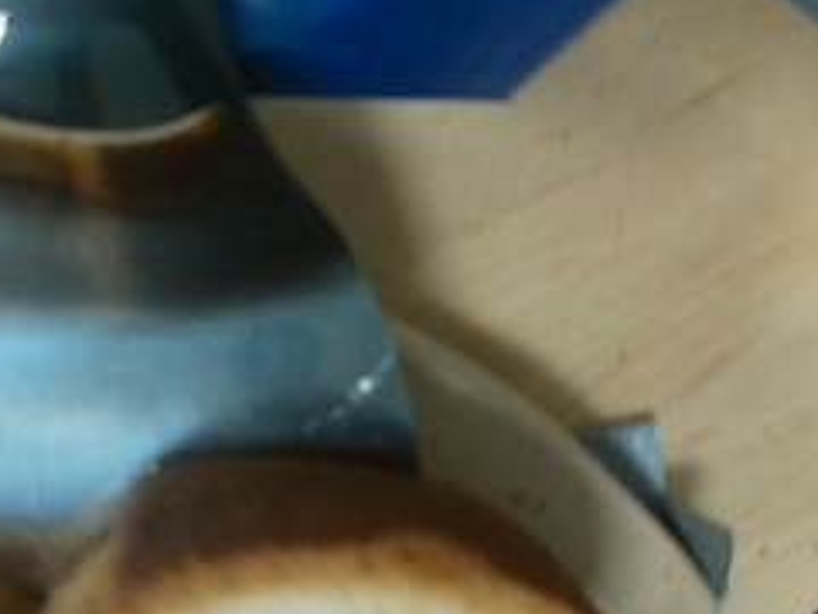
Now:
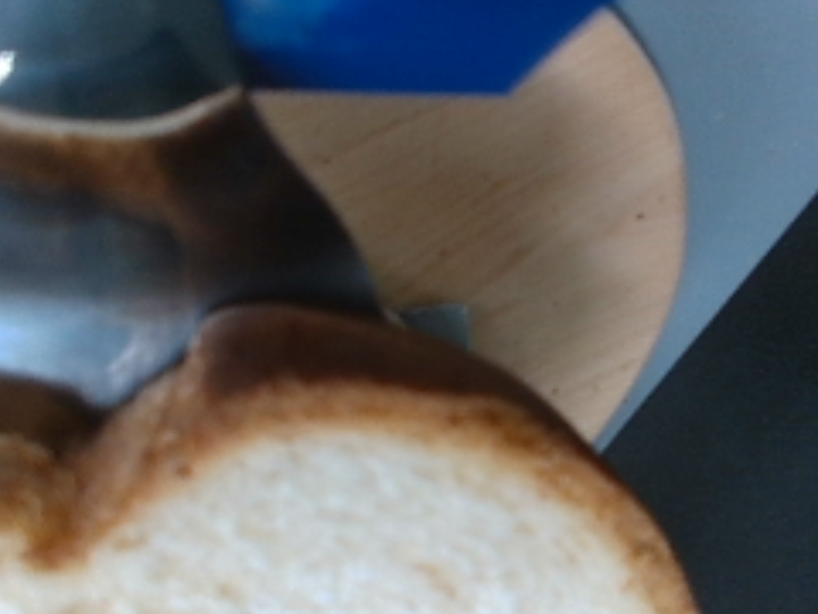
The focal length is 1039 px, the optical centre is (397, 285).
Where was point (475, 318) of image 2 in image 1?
[663, 448]
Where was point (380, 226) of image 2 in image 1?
[544, 319]
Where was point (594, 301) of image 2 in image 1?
[817, 428]
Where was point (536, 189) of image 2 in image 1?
[747, 272]
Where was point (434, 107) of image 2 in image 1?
[620, 159]
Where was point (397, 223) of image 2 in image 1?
[566, 314]
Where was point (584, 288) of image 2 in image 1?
[804, 409]
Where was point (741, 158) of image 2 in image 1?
out of view
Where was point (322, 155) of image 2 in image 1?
[474, 220]
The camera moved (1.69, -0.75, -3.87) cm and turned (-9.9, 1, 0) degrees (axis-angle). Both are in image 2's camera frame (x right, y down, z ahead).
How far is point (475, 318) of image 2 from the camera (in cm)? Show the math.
Same point in image 1: (663, 448)
Lens distortion: small
Corrected for the turn = (663, 448) rotated by (9.9, -1, 0) degrees = (641, 267)
Shift in x = 641 − 475 = 166 px
Pixels from centre = 641 − 397 = 244 px
Depth = (focal length × move right − pixels from centre × move ahead) ÷ shift = (1039 × 1.69 − 244 × (-3.87)) ÷ 166 = (1755.91 − (-944.28)) ÷ 166 = 2700.19 ÷ 166 = 16.3 cm
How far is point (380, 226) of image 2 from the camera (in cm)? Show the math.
Same point in image 1: (544, 319)
Lens distortion: small
Corrected for the turn = (544, 319) rotated by (9.9, -1, 0) degrees = (527, 139)
Shift in x = 527 − 380 = 147 px
Pixels from centre = 527 − 397 = 130 px
Depth = (focal length × move right − pixels from centre × move ahead) ÷ shift = (1039 × 1.69 − 130 × (-3.87)) ÷ 147 = (1755.91 − (-503.1)) ÷ 147 = 2259.01 ÷ 147 = 15.4 cm
